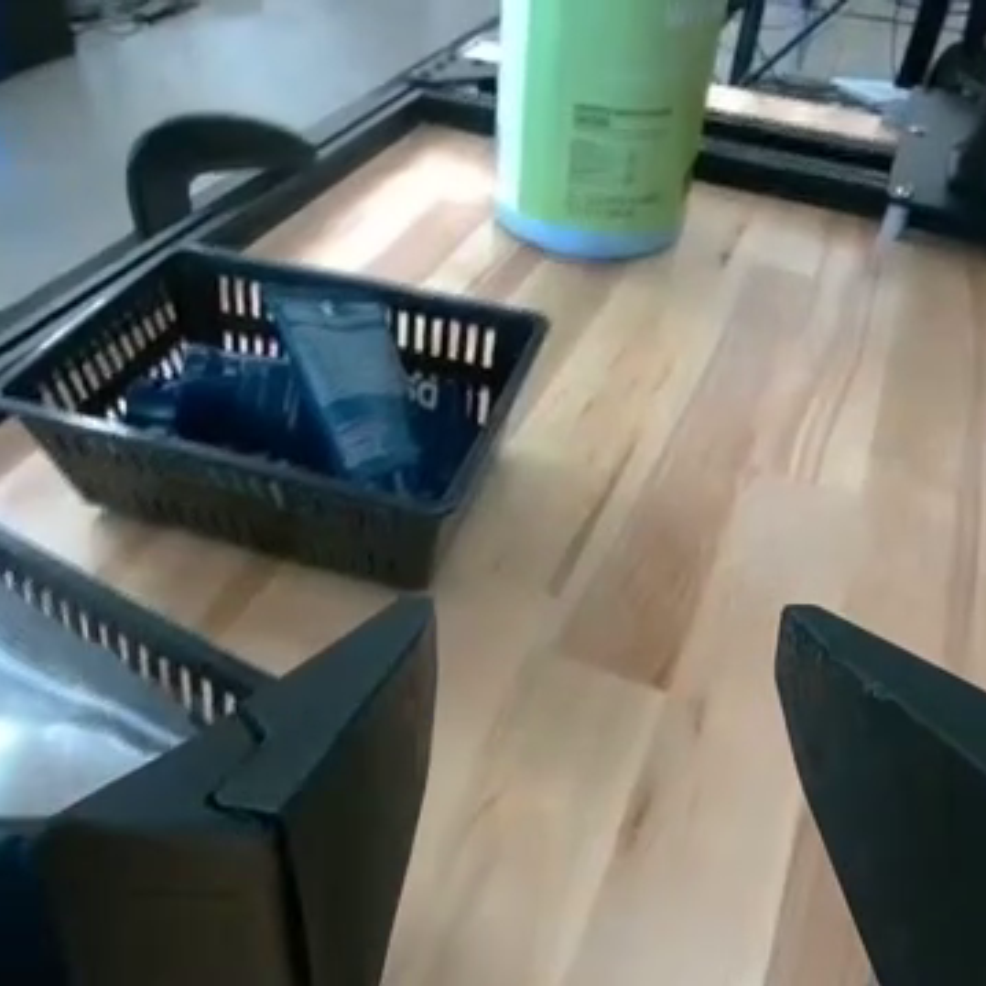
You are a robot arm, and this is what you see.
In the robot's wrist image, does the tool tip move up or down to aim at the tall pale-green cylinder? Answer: Up
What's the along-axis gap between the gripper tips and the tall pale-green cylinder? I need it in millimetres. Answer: 349 millimetres
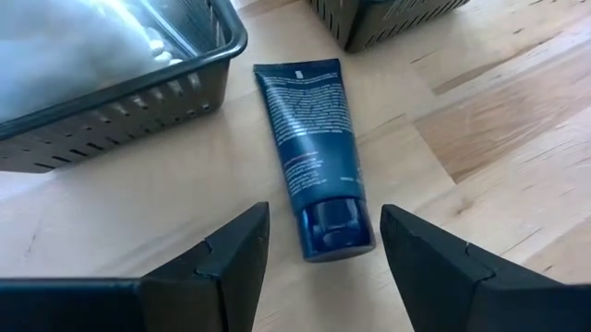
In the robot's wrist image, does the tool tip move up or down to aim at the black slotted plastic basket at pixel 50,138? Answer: Up
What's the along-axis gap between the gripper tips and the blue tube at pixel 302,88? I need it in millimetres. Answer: 56 millimetres
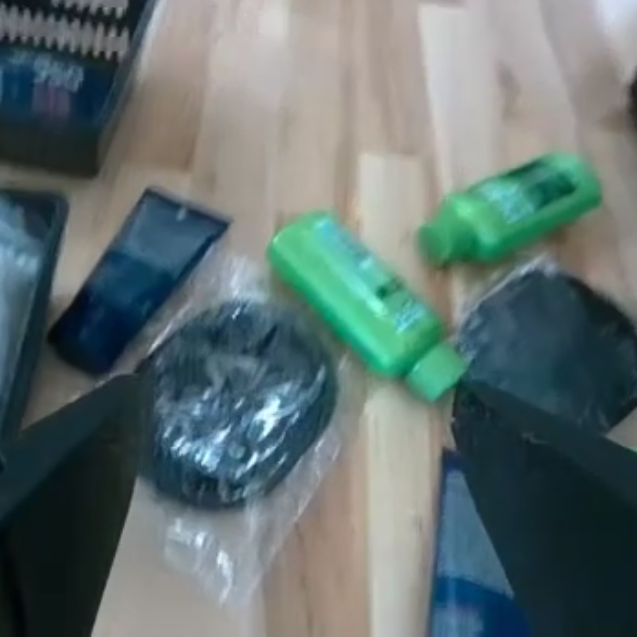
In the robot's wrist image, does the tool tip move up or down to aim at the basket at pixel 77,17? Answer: Up
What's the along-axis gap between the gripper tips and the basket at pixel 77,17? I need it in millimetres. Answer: 252 millimetres
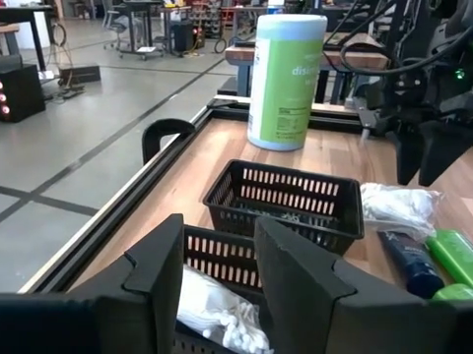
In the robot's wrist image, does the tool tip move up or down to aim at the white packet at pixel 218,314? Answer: Down
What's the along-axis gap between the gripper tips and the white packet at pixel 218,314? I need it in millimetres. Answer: 68 millimetres
